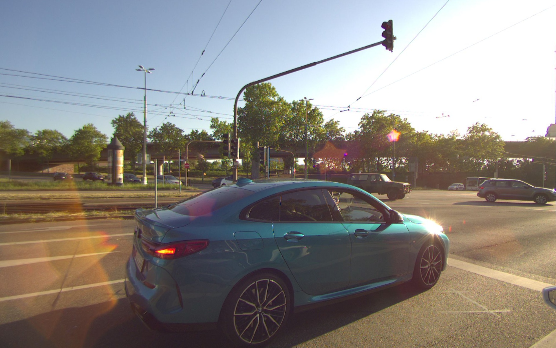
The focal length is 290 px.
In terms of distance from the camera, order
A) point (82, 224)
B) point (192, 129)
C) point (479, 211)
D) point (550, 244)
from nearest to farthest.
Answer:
1. point (550, 244)
2. point (82, 224)
3. point (479, 211)
4. point (192, 129)

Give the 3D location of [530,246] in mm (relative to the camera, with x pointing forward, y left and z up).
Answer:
(6385, -5608, -1505)

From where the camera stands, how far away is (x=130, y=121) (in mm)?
69494

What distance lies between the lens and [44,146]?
7964 centimetres

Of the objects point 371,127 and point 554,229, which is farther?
point 371,127

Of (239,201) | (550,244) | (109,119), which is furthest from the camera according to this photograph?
(109,119)

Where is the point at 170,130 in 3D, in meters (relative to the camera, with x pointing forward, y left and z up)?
(74.50, 28.63, 11.40)

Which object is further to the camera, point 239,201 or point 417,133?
point 417,133

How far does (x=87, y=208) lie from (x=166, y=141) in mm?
65518

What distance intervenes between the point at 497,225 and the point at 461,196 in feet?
51.4

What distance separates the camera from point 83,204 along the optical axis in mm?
14010

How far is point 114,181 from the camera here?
30.3 m

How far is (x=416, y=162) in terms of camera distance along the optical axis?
218 feet

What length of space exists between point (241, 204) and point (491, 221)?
35.2 ft

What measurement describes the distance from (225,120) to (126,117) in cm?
3038

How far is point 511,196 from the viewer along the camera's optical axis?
780 inches

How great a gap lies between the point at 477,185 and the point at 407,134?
51682 millimetres

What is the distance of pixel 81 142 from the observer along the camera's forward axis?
73408 millimetres

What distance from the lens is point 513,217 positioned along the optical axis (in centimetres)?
1102

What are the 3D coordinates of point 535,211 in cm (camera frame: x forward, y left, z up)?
(1307, -1171, -154)

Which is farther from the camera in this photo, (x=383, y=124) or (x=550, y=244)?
(x=383, y=124)

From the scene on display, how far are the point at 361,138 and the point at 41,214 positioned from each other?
233 ft

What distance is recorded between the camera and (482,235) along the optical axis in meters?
7.41
